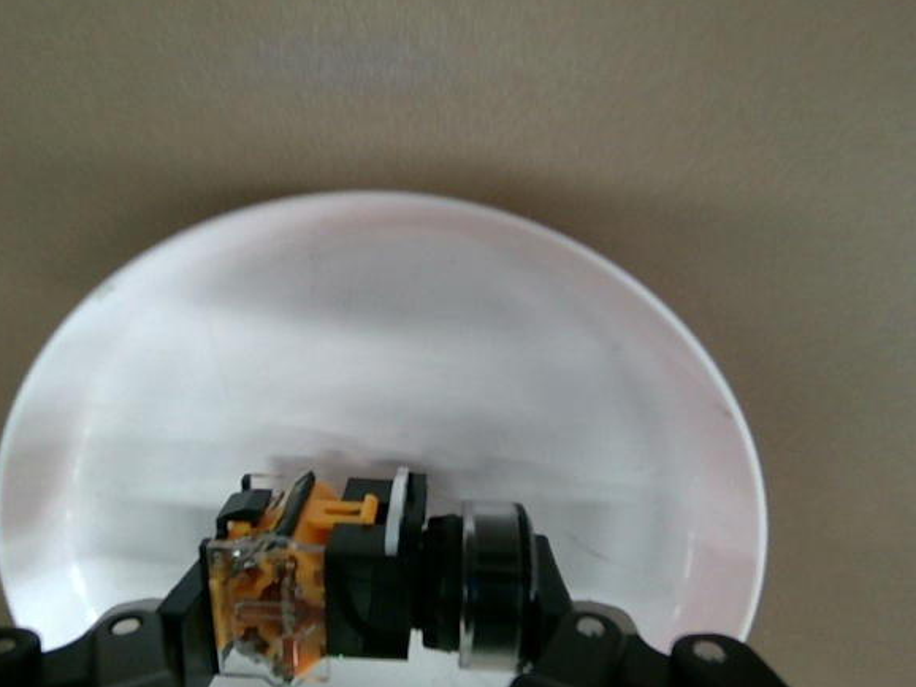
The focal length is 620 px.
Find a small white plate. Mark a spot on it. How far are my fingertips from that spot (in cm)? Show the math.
Where the fingertips would meet: pixel (385, 562), depth ≈ 16.4 cm
Small white plate: pixel (343, 335), depth ≈ 14.6 cm
Forward = object depth - fingertip depth = 14.6 - 16.4 = -1.8 cm
Right of the fingertips ≈ -0.9 cm
Down from the fingertips ≈ -6.1 cm
Distance = √(forward² + right² + down²) = √((-1.8)² + (-0.9)² + (-6.1)²) = 6.4 cm
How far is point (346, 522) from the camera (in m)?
0.134
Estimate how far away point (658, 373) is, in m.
0.142
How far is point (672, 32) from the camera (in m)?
0.129
